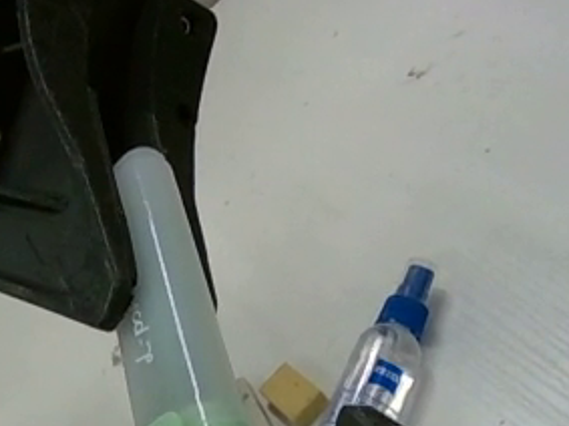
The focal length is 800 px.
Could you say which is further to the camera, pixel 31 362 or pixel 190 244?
pixel 31 362

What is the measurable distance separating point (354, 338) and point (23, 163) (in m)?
0.266

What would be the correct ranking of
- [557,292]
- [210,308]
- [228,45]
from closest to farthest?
[210,308] → [557,292] → [228,45]

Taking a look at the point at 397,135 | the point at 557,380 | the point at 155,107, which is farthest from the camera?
the point at 397,135

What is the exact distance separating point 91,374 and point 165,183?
1.232ft

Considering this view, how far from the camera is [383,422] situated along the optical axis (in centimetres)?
12.9

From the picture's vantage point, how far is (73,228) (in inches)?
6.84

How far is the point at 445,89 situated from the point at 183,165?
0.350 m

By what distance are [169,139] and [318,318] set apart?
0.852ft

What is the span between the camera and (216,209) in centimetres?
56.6

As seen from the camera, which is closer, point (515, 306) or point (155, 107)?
point (155, 107)

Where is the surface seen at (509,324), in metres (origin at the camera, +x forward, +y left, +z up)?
(0.394, -0.106, -0.054)

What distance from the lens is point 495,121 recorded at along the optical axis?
48.9 centimetres

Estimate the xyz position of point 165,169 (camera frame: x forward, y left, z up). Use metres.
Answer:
(0.178, 0.027, 0.010)

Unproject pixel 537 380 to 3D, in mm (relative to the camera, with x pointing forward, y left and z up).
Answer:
(369, -112, -76)

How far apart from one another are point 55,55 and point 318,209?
0.331 meters

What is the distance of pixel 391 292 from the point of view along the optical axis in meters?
0.442

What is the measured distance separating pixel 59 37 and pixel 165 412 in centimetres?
10.9

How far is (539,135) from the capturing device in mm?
466

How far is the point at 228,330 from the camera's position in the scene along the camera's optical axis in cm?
48.2

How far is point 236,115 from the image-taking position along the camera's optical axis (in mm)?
632

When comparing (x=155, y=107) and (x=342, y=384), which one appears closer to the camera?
(x=155, y=107)

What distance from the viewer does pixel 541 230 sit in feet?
1.389
